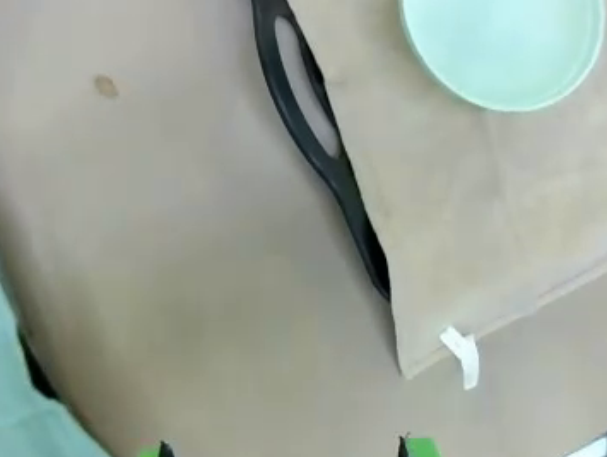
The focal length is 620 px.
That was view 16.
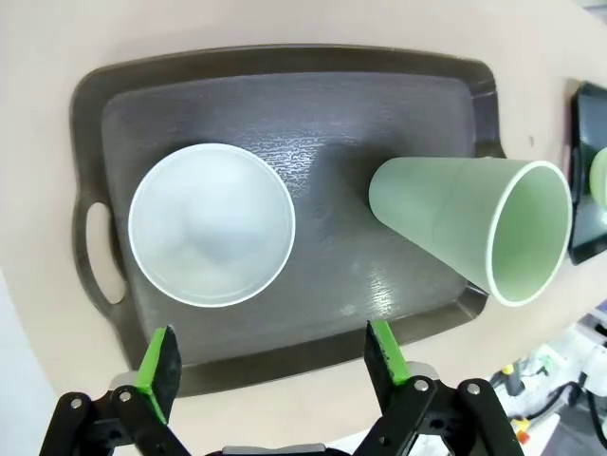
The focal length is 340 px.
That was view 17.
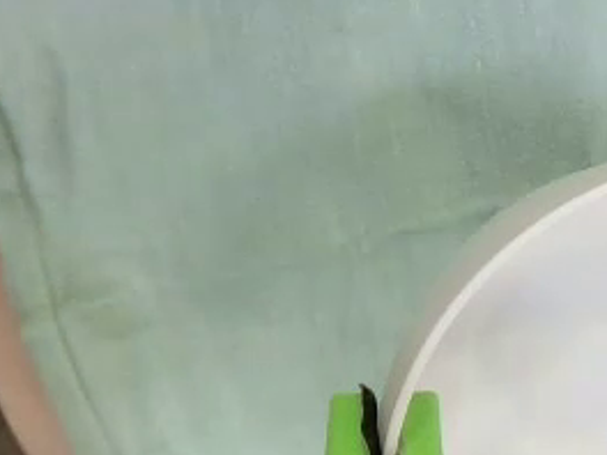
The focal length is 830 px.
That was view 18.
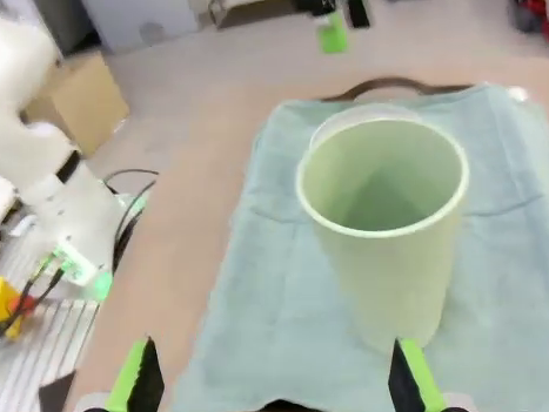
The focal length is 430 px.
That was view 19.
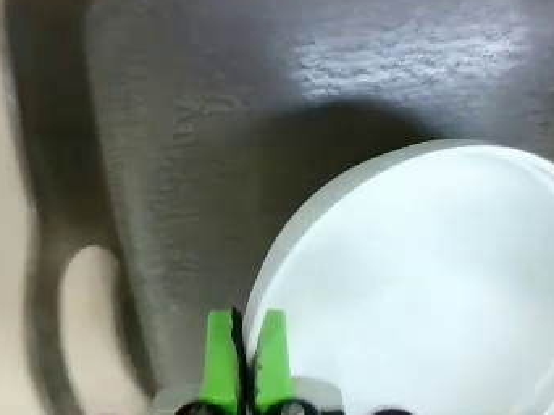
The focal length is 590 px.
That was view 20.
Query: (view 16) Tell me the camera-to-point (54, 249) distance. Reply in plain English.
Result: Measured from the camera, point (54, 249) is 35.0 cm away.
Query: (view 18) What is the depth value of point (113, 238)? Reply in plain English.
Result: Measured from the camera, point (113, 238) is 20.8 cm away.
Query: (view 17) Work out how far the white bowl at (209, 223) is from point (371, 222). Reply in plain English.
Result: Measured in 3D, the distance from the white bowl at (209, 223) to point (371, 222) is 14.7 cm.
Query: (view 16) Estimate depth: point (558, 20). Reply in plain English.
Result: The distance from the camera to point (558, 20) is 30.4 cm.
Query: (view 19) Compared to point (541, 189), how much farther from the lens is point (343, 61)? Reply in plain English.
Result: With point (541, 189) set to zero depth, point (343, 61) sits at 210.6 cm.
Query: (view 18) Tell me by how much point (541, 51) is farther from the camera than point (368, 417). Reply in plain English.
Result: The range offset of point (541, 51) beyond point (368, 417) is 5.3 cm.
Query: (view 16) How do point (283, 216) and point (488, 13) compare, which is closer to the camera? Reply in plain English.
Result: Looking at point (283, 216) and point (488, 13), what sits nearer the lens is point (488, 13).
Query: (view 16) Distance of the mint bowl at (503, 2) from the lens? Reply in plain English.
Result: Along the camera's viewing axis, the mint bowl at (503, 2) is 30.2 cm out.
